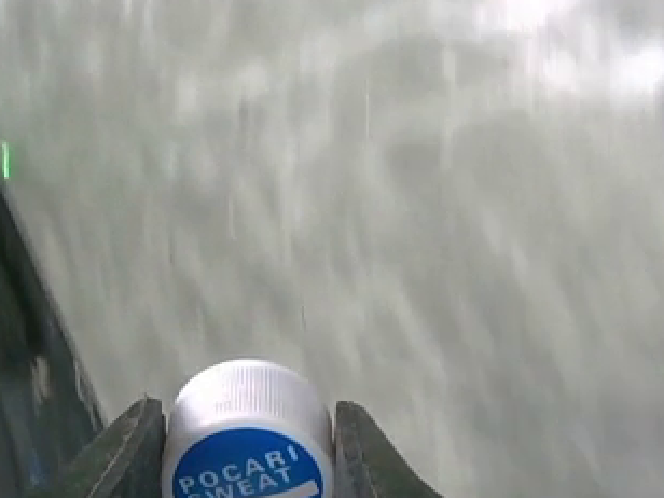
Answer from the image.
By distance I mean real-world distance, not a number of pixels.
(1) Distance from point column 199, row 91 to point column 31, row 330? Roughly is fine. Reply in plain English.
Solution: It comes to 15 centimetres.
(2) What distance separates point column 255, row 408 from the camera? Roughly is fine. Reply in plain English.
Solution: Somewhere near 13 centimetres.
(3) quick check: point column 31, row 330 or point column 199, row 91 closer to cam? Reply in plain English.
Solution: Point column 199, row 91 is the nearer one.
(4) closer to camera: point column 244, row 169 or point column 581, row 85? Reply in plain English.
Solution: The closer one is point column 581, row 85.
